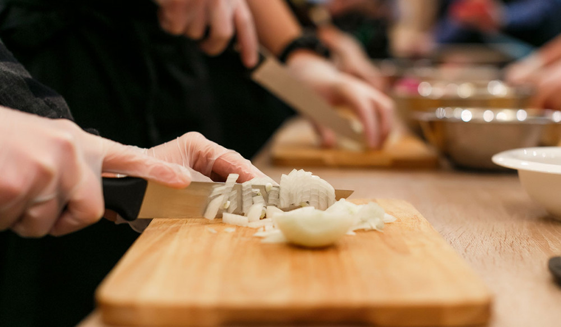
Input: I want to know how far the wooden cutting board at x=312, y=155 is from the camera.
Output: Approximately 46.3 inches
Input: How far from the camera would you say the chef's knife at x=166, y=197 is?
Output: Approximately 30.4 inches
Input: So how far away from us is the wristwatch in this picture?
Output: Approximately 55.0 inches
Input: What's the distance from my viewpoint to the clear plastic glove at x=199, y=164?
Output: Approximately 32.4 inches
